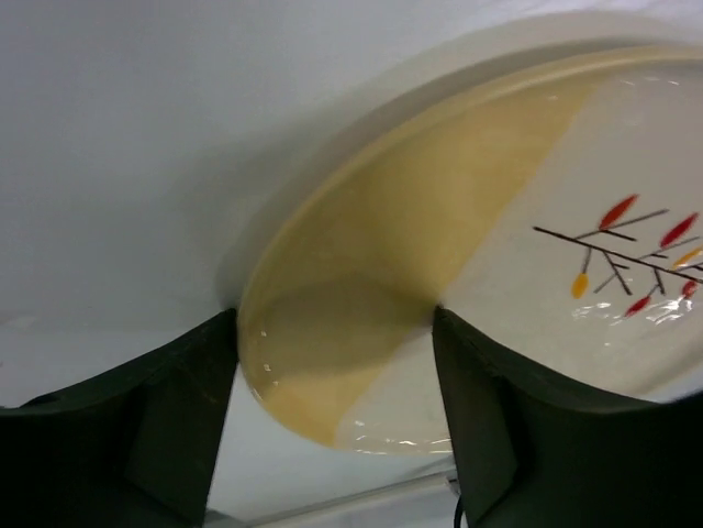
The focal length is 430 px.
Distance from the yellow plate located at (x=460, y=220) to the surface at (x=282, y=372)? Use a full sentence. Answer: Between the surface at (x=282, y=372) and the yellow plate located at (x=460, y=220), the distance is 3.4 inches.
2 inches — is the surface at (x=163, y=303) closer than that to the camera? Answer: No.
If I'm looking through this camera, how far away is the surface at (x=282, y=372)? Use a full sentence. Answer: Measured from the camera, the surface at (x=282, y=372) is 6.3 inches away.
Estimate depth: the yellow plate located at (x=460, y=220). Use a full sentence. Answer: In camera coordinates, the yellow plate located at (x=460, y=220) has a depth of 4.8 inches.
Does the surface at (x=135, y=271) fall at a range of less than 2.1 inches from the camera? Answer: No.
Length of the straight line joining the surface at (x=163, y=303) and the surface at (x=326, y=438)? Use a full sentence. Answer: The actual distance between the surface at (x=163, y=303) and the surface at (x=326, y=438) is close to 4.2 inches.
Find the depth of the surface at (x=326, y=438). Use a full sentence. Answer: The distance between the lens and the surface at (x=326, y=438) is 7.9 inches.
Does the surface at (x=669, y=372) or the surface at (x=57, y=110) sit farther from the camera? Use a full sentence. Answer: Of the surface at (x=669, y=372) and the surface at (x=57, y=110), the one sitting further away is the surface at (x=669, y=372).
